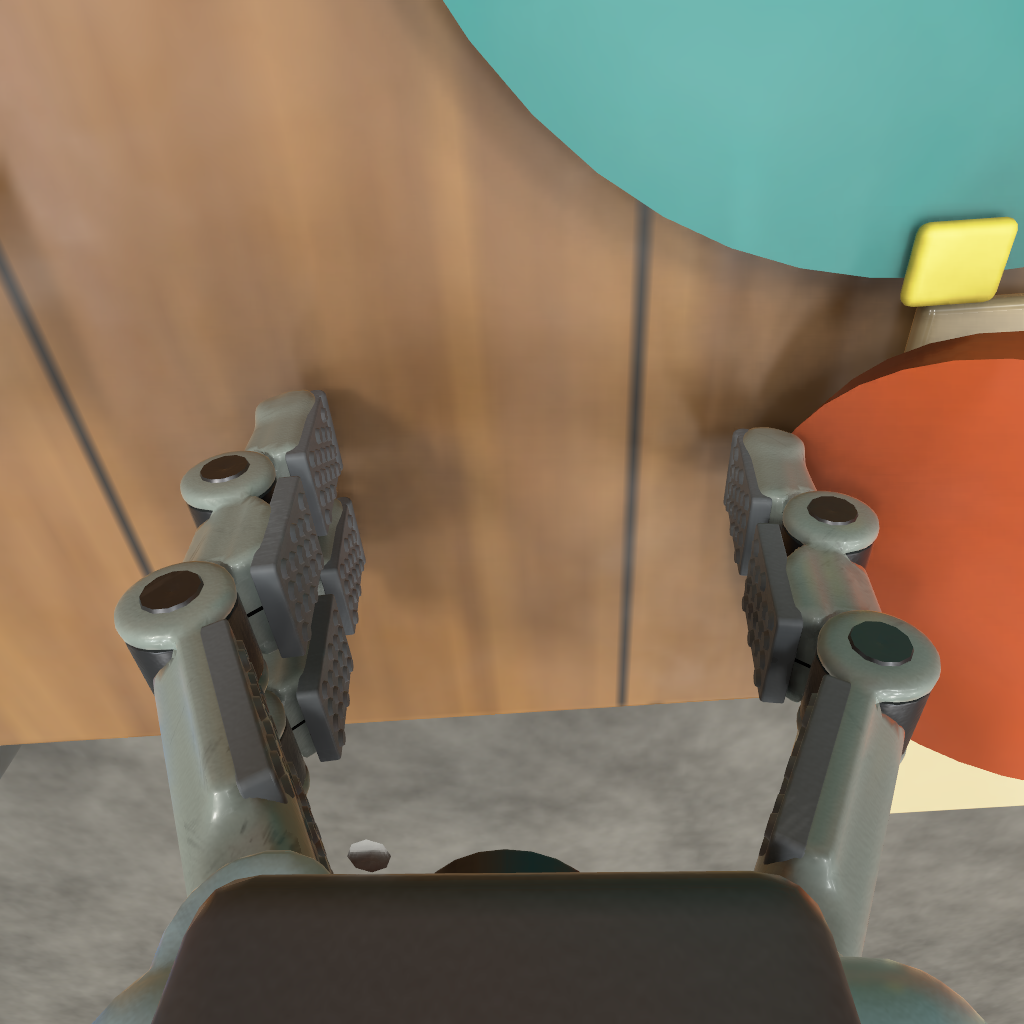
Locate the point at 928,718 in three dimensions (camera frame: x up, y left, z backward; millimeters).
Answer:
(-45, -90, -151)

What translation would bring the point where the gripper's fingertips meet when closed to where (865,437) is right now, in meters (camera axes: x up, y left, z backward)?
(0.009, -0.062, 0.014)

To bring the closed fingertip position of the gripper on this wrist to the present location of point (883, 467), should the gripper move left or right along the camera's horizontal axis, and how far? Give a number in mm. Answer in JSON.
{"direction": "right", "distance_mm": 65}

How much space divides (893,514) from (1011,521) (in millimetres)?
19

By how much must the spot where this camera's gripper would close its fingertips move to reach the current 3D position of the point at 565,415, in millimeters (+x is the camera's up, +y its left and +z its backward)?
(16, -7, -7)

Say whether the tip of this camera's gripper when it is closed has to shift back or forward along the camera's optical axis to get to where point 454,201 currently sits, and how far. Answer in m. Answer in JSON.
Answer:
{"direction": "back", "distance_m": 0.019}

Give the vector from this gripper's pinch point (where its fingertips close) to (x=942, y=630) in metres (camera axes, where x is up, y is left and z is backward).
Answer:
(-0.028, -0.081, 0.006)

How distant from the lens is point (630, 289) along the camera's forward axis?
0.137 metres

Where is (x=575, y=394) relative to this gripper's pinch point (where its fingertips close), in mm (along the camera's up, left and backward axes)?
(20, -9, -4)

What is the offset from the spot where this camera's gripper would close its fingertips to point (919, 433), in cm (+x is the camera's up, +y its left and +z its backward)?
(0.9, -6.8, 2.1)

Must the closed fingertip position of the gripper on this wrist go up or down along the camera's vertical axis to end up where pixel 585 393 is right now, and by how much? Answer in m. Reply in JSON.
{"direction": "up", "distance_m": 0.020}

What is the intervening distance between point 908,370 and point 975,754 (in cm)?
8.5

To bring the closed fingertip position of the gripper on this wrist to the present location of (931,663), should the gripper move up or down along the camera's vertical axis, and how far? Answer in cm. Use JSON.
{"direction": "down", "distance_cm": 2.4}

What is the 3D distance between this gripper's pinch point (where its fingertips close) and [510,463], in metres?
0.016

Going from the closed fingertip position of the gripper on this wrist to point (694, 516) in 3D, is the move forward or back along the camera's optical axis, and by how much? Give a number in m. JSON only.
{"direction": "forward", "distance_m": 0.024}

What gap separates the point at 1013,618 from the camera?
128 mm

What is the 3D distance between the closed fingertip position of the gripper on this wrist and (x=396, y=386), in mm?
36

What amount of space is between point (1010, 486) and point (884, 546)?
0.085ft

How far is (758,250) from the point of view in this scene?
11.8 cm

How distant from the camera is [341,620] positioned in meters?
0.133
